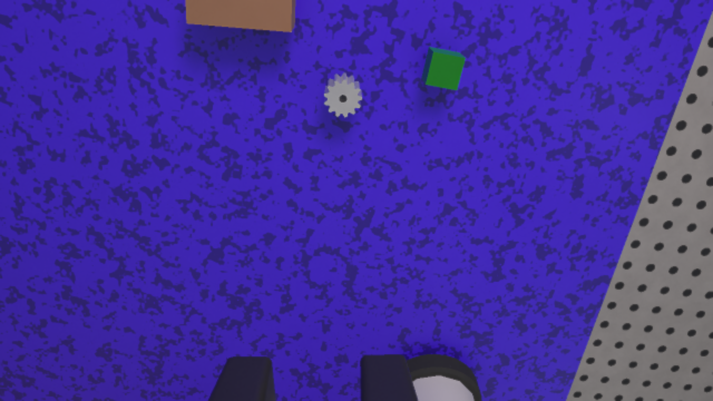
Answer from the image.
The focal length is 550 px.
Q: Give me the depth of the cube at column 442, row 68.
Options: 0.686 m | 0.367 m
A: 0.367 m
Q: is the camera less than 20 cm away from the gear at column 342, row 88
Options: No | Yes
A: No
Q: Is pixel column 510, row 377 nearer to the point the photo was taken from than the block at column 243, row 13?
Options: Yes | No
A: No
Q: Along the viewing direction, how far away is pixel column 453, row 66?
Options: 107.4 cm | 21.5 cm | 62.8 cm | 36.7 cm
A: 36.7 cm
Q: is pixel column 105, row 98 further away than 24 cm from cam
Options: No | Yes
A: Yes
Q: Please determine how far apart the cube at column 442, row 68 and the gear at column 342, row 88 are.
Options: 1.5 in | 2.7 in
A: 2.7 in
